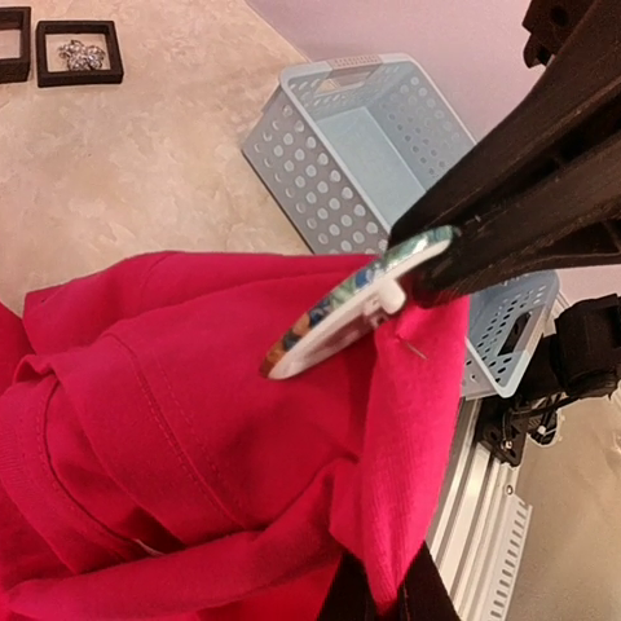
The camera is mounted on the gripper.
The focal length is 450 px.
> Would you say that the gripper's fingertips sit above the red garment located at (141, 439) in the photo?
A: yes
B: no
B: no
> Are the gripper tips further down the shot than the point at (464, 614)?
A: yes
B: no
B: no
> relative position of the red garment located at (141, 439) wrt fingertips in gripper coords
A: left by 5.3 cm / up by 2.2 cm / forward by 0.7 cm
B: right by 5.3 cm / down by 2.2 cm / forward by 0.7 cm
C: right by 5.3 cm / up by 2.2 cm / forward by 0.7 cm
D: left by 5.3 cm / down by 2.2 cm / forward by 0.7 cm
A: left by 5.3 cm / up by 2.2 cm / forward by 0.7 cm
